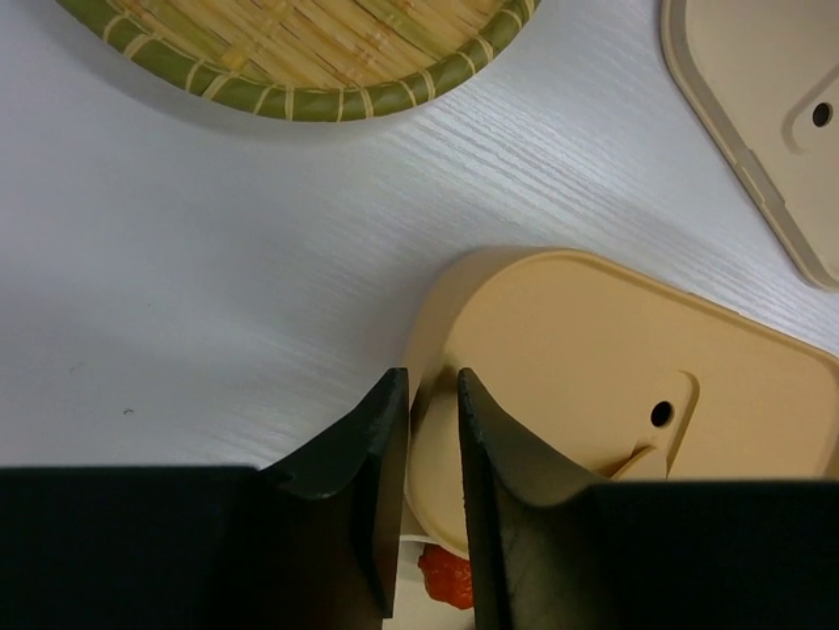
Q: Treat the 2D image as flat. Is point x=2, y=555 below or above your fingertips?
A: In the 2D image, point x=2, y=555 is below the fingertips.
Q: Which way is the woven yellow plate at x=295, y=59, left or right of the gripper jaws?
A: In the photo, the woven yellow plate at x=295, y=59 is found to the left of the gripper.
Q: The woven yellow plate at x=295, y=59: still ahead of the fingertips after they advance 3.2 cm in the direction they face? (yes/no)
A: yes
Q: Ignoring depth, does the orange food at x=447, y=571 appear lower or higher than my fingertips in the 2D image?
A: In the 2D image, the orange food at x=447, y=571 appears lower than the fingertips.
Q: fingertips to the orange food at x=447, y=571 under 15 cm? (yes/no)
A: yes
